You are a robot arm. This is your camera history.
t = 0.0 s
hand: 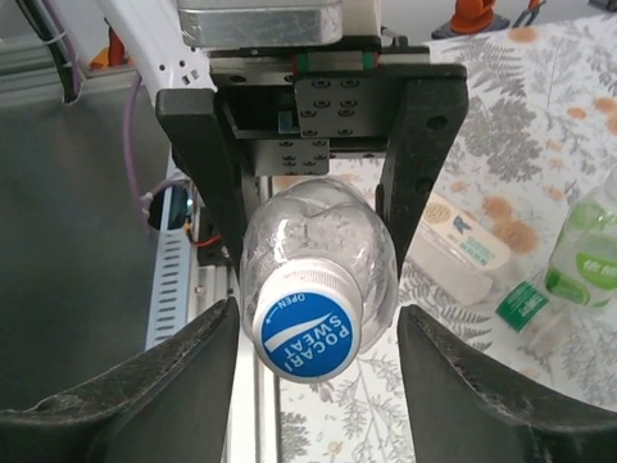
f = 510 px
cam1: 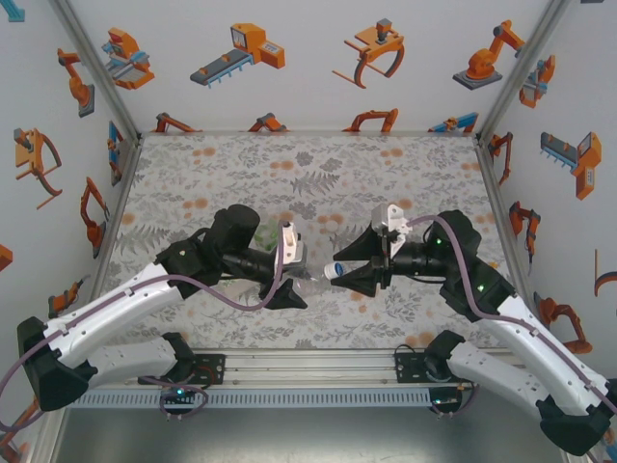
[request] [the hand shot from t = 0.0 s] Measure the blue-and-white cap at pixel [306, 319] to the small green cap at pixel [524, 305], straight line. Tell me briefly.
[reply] Close to 35.5 cm.
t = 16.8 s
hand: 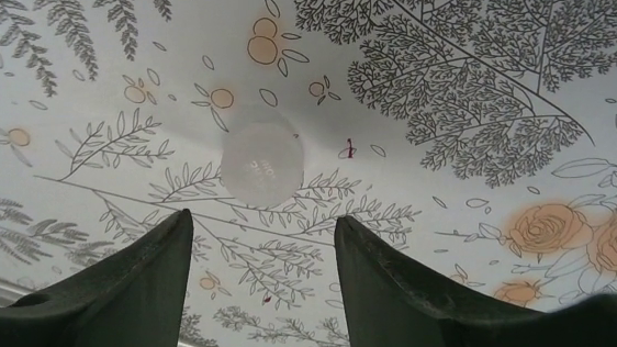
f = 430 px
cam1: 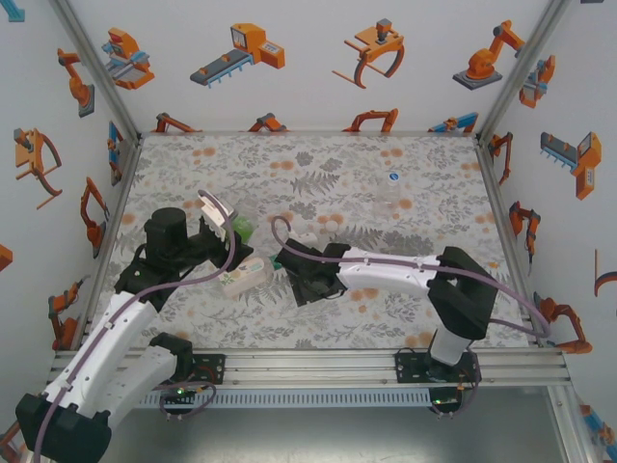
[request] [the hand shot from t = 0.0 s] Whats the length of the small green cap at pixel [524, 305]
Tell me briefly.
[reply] Probably 3.9 cm.
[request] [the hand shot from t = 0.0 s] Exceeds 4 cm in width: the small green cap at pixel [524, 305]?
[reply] no
